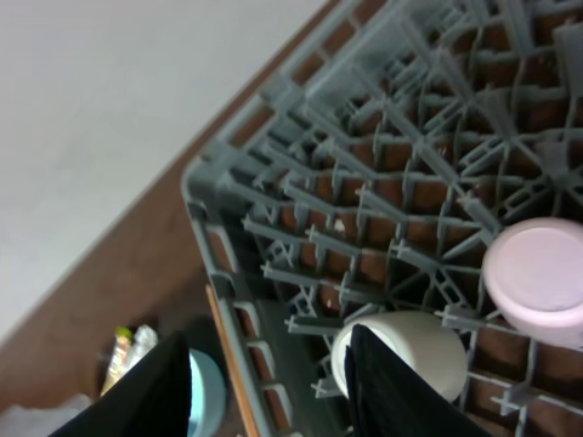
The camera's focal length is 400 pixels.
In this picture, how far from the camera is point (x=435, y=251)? Relative to the camera, point (x=435, y=251) sits at a depth of 0.343m.
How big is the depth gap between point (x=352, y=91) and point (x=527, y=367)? The depth of point (x=352, y=91) exceeds that of point (x=527, y=367) by 0.131m.
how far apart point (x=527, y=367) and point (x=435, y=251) As the crow flies, point (x=527, y=367) to point (x=435, y=251) is 0.104m.
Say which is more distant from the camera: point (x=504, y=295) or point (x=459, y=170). Of the pair point (x=504, y=295) and point (x=459, y=170), the one farther out is point (x=459, y=170).
